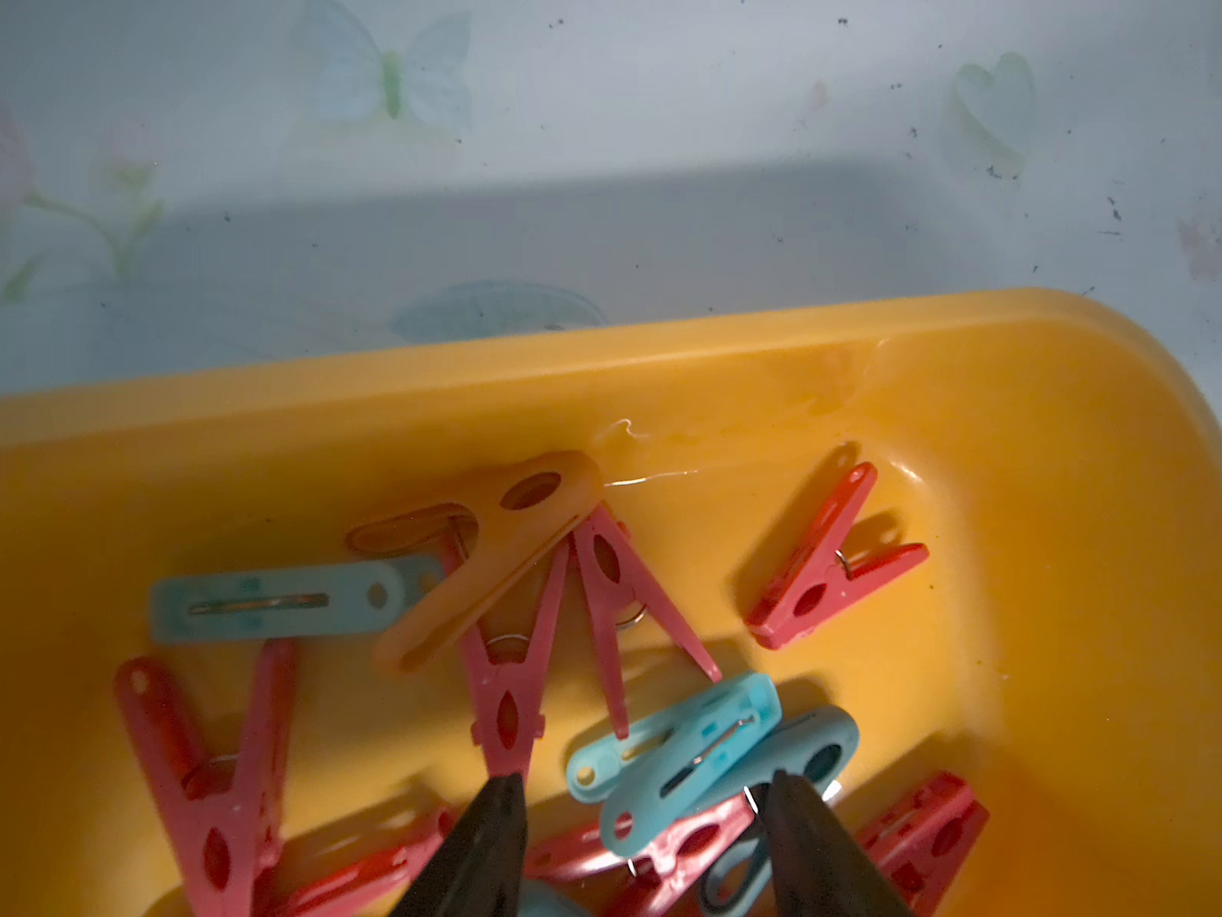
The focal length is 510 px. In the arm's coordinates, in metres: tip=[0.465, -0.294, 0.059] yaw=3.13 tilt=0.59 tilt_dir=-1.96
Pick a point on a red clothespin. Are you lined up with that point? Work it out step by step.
Red clothespin: pixel (919, 842)
Where the gripper would land: (613, 717)
Gap right in the image ≈ 0.086 m
Gap up in the image ≈ -0.038 m
Image right, in the arm's axes = (cos(yaw), sin(yaw)) = (cos(3.13), sin(3.13)) = (-1.000, 0.012)
Image up, in the arm's axes = (-sin(yaw), cos(yaw)) = (-0.012, -1.000)
Move = gap right * image right + gap up * image up = 0.086 * (-1.000, 0.012) + (-0.038) * (-0.012, -1.000) = (-0.086, 0.039) m
New position = tip + move = (0.465, -0.294) + (-0.086, 0.039) = (0.379, -0.255) m
Length of the move = sqrt((-0.086)^2 + 0.039^2) = 0.094 m
Lined up (within 0.02 m)? 0.094 >= 0.02, so no
